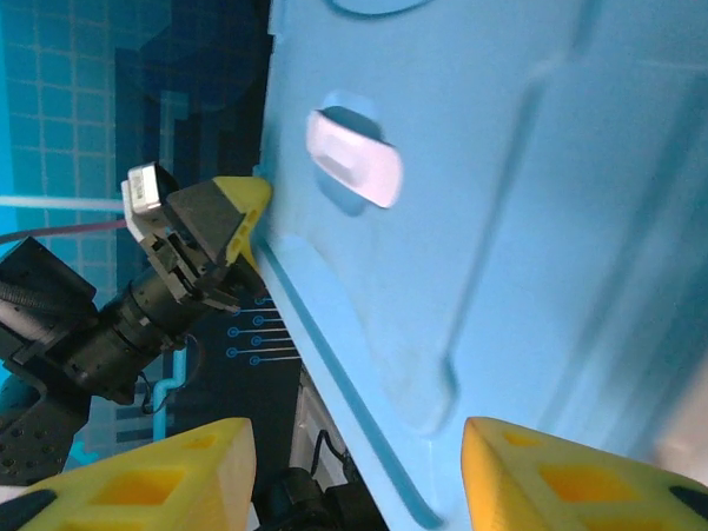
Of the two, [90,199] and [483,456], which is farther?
[90,199]

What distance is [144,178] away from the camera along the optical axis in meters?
0.355

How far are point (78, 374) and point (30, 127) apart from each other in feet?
1.221

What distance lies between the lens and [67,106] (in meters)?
0.551

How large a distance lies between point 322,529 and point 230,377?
350mm

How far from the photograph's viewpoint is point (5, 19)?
1.659 ft

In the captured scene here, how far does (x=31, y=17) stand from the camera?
1.683 ft

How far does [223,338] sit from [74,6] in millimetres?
475

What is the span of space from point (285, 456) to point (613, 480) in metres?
0.870

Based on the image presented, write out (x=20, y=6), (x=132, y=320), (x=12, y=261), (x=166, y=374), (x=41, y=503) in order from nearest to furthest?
(x=41, y=503) → (x=12, y=261) → (x=132, y=320) → (x=20, y=6) → (x=166, y=374)

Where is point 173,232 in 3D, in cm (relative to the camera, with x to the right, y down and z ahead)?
(-12.2, -2.2, 31.1)

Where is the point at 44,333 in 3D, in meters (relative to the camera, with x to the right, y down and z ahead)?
(-0.213, 0.047, 0.312)

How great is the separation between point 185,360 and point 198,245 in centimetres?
46.3

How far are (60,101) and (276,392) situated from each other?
0.536m

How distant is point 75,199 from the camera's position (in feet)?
1.918

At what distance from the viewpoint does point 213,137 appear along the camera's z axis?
63.0 centimetres

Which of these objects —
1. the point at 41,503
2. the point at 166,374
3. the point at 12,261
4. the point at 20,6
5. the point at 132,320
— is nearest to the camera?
the point at 41,503

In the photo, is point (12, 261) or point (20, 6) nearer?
point (12, 261)

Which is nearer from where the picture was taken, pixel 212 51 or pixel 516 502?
pixel 516 502

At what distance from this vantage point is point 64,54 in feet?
1.755

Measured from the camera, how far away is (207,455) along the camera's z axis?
7.3 cm

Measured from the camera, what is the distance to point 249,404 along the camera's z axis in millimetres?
785

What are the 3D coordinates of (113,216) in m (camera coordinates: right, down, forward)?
(-0.320, -0.066, 0.608)
